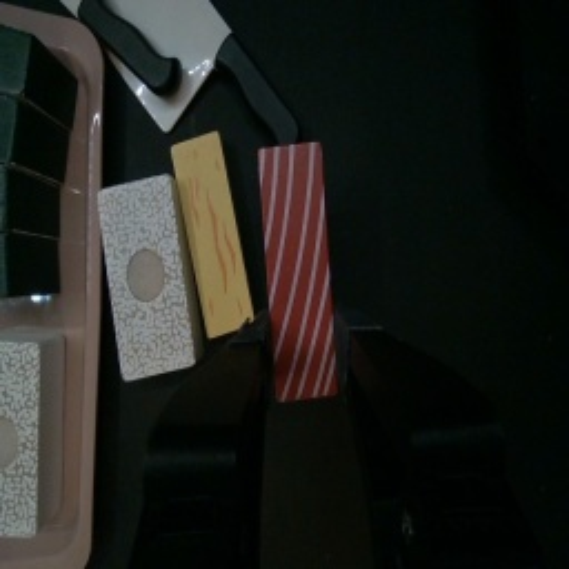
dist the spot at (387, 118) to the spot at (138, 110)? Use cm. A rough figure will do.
14
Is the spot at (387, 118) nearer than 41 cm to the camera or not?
yes
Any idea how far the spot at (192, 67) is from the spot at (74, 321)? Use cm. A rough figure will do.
13
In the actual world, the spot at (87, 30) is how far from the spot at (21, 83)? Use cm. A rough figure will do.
4
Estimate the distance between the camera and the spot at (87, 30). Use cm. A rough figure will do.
18
